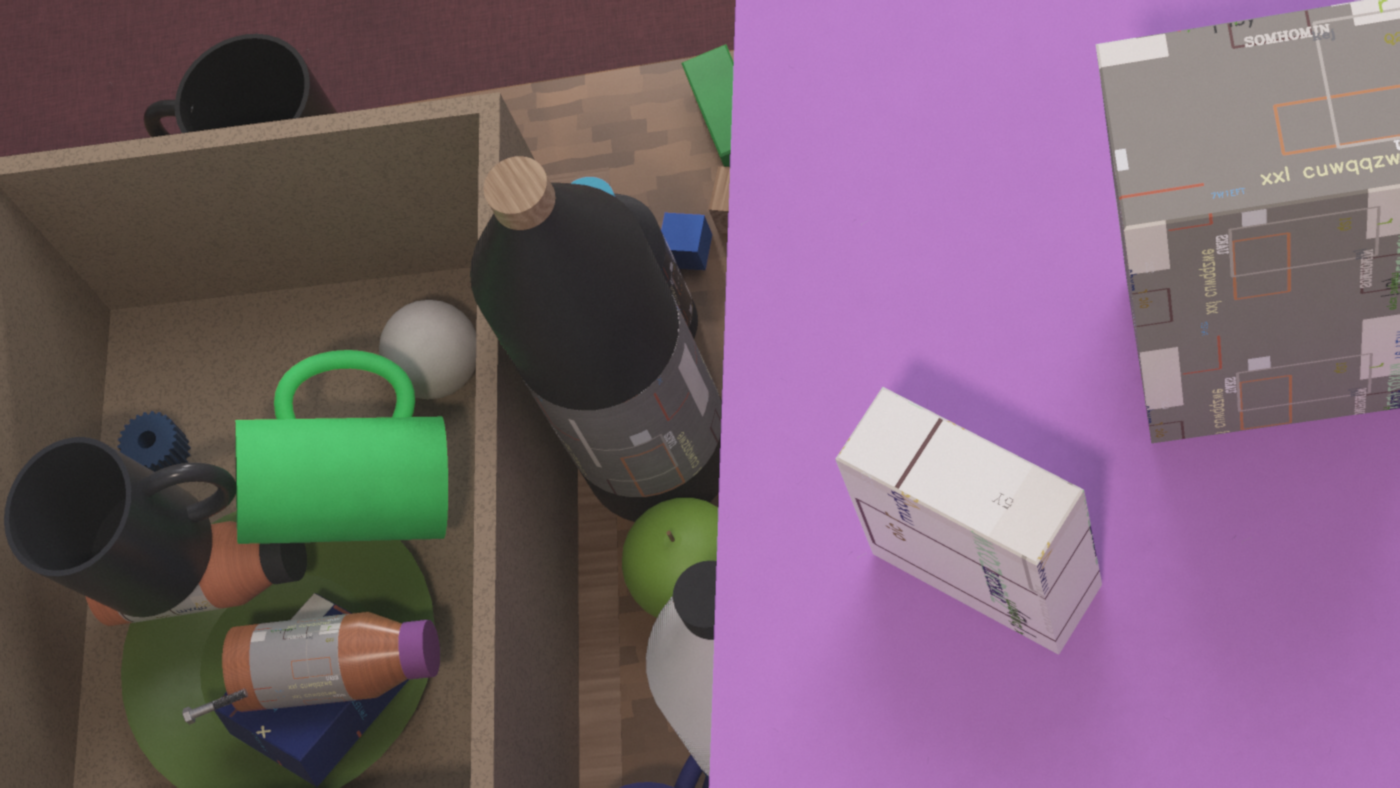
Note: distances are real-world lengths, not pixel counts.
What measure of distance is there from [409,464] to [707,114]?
29.2 cm

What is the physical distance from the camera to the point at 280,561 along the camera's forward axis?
143.8 cm

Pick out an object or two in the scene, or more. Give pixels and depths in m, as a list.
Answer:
- block (688,239): 1.532 m
- mug (341,467): 1.401 m

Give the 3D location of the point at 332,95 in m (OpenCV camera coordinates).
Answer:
(-0.338, -0.274, 2.459)

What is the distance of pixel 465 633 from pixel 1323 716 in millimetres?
723

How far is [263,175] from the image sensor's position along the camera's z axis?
147.5 cm

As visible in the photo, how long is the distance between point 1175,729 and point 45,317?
34.19 inches

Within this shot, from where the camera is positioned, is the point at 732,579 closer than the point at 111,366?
Yes

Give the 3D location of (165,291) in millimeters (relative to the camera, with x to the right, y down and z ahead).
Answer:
(-319, -61, 1596)

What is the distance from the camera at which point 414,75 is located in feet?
8.04

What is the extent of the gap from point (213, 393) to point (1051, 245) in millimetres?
774

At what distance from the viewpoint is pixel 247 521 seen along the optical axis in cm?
139.8

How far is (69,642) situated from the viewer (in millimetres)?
1505

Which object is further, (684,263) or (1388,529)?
(684,263)

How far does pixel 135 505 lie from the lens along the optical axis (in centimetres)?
137.1

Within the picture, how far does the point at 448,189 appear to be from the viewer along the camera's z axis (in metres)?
1.49

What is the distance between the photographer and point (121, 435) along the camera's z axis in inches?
62.14

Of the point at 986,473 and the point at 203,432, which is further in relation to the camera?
the point at 203,432
